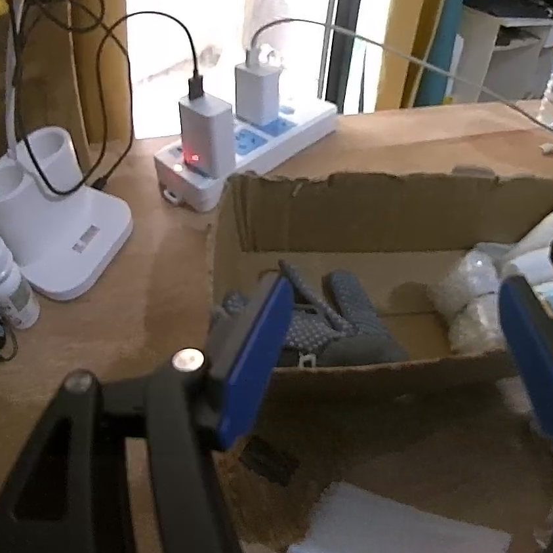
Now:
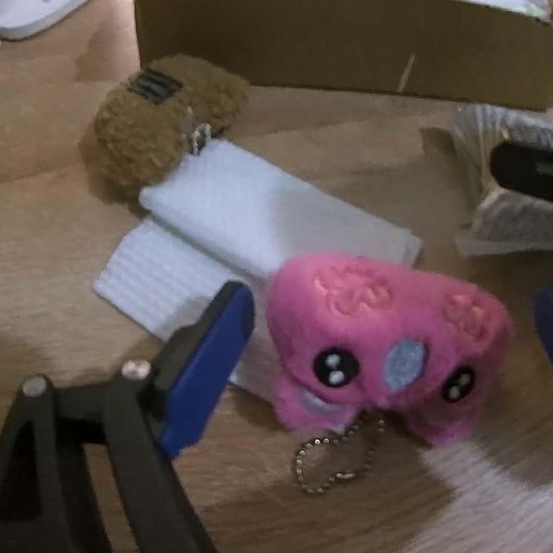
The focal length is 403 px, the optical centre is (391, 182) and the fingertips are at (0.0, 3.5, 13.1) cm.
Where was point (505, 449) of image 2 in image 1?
out of view
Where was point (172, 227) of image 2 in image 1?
out of view
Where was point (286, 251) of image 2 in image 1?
out of view
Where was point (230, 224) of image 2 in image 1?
out of view
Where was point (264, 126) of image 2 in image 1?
[368, 451]
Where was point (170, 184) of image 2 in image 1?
[311, 539]
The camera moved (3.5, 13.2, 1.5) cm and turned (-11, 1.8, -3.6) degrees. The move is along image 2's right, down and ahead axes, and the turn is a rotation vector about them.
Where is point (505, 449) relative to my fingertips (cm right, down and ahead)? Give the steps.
Match in image 1: out of view, so can't triangulate
Depth ≈ 11.1 cm
Right of the camera ≈ 3.9 cm
Down from the camera ≈ 9.1 cm
From the fingertips = (right, down, depth) - fingertips = (3.9, 9.1, 11.1) - (0.0, 3.5, 13.1) = (3.9, 5.6, -2.0) cm
If I closed now, would that point be between the fingertips? no
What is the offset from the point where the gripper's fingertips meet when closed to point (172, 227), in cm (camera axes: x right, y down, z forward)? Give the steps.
Match in image 1: out of view, so can't triangulate
Depth ≈ 13.0 cm
Right of the camera ≈ -7.9 cm
Down from the camera ≈ 1.6 cm
From the fingertips = (right, down, depth) - fingertips = (-7.9, 1.6, 13.0) - (0.0, 3.5, 13.1) = (-7.9, -1.9, -0.1) cm
If I closed now, would that point be between the fingertips? no
